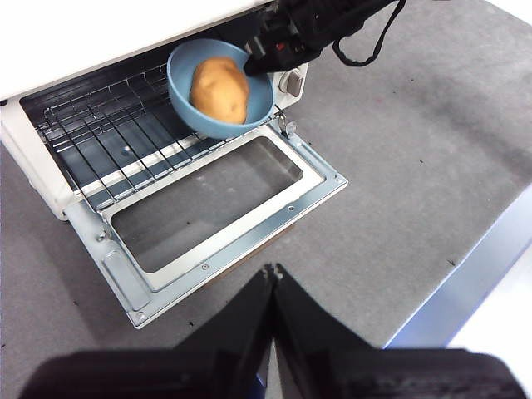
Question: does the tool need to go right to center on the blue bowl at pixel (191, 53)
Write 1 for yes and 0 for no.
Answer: 0

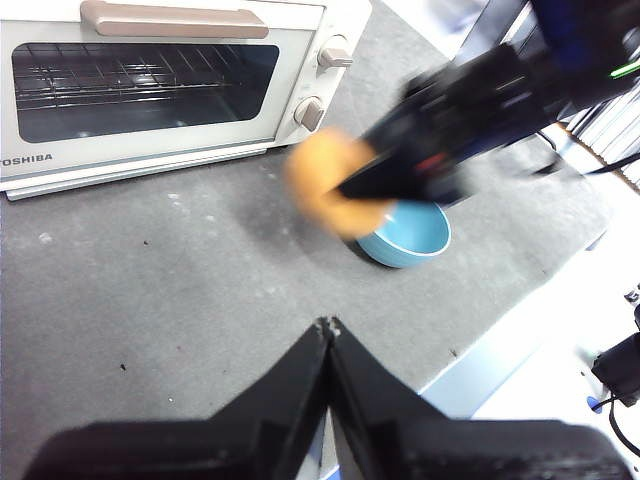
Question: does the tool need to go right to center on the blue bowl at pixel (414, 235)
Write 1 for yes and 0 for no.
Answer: 1

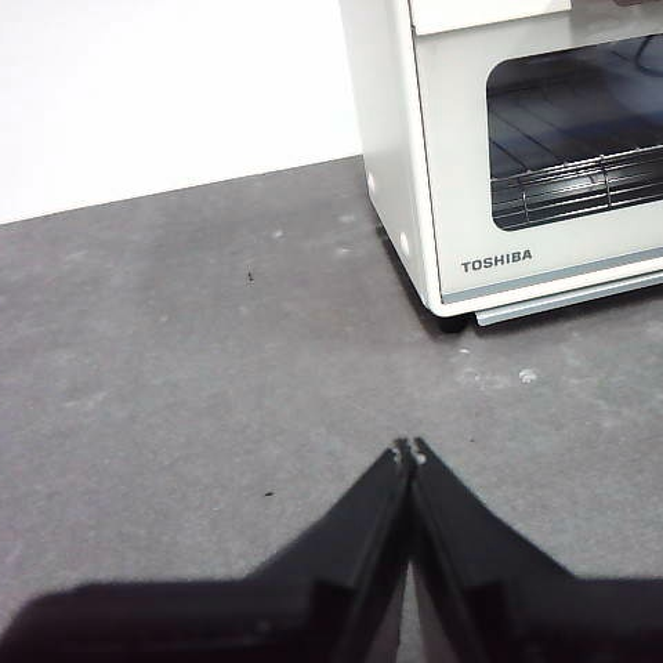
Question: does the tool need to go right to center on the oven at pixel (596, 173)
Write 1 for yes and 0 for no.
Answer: 1

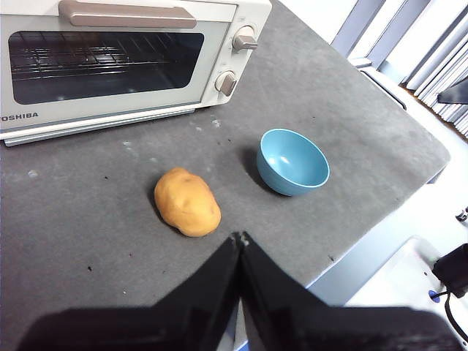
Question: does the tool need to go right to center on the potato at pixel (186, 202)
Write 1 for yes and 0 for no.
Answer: 0

